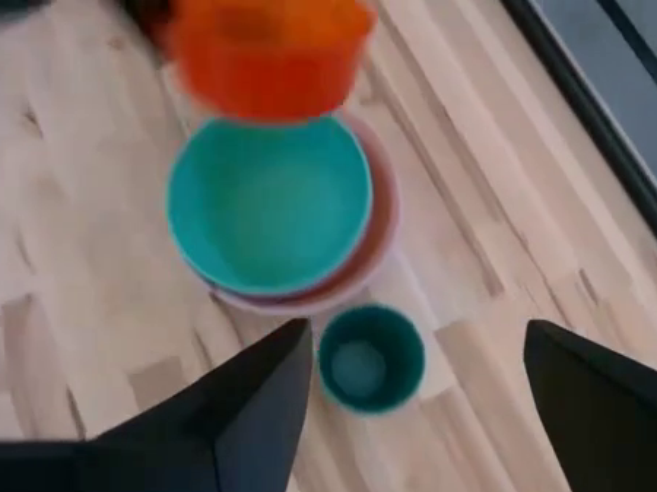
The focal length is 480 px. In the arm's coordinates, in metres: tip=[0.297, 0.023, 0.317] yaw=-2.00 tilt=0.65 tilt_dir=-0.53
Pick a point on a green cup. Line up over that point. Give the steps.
Green cup: at (370, 359)
Where the gripper would land: (362, 387)
Offset right in the image ≈ 0.007 m
Offset up in the image ≈ 0.024 m
Image right, in the arm's axes = (cos(yaw), sin(yaw)) = (cos(-2.00), sin(-2.00)) = (-0.416, -0.909)
Image up, in the arm's axes = (-sin(yaw), cos(yaw)) = (0.909, -0.416)
Move = offset right × image right + offset up × image up = 0.007 × (-0.416, -0.909) + 0.024 × (0.909, -0.416) = (0.019, -0.016) m
Goal = tip + move = (0.297, 0.023) + (0.019, -0.016) = (0.316, 0.007) m
Length of the move = √(0.019² + (-0.016)²) = 0.025 m
Lined up before moving (within 0.02 m)? 0.025 ≥ 0.02, so no
